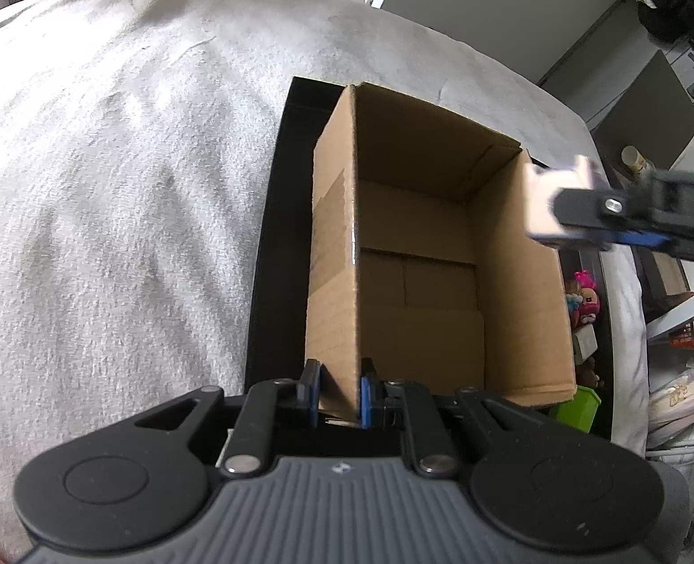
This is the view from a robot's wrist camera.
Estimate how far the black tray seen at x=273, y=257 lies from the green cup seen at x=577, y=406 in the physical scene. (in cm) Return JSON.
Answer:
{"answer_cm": 30.3}
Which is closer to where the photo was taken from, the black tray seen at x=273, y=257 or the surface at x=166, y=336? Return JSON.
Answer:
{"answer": "surface at x=166, y=336"}
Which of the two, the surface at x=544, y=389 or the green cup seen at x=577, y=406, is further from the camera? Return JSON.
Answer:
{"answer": "green cup seen at x=577, y=406"}
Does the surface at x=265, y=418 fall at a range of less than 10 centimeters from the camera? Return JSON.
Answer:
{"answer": true}
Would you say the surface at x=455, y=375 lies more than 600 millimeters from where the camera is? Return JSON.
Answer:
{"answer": false}
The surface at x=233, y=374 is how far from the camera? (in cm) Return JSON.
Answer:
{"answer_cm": 20.2}
